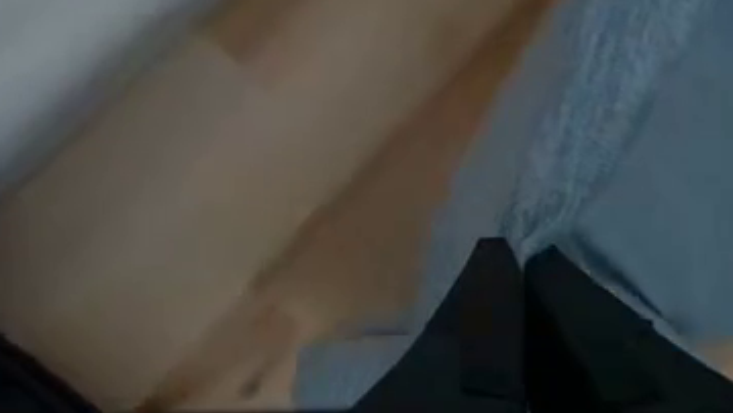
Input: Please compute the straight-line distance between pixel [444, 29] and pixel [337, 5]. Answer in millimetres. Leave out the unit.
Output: 46
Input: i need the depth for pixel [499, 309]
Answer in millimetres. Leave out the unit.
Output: 77
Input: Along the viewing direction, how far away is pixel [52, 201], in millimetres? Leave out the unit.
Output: 264
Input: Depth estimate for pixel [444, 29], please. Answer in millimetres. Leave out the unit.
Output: 278
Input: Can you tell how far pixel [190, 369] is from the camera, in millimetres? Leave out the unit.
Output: 274
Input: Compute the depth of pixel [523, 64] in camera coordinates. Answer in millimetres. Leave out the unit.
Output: 283
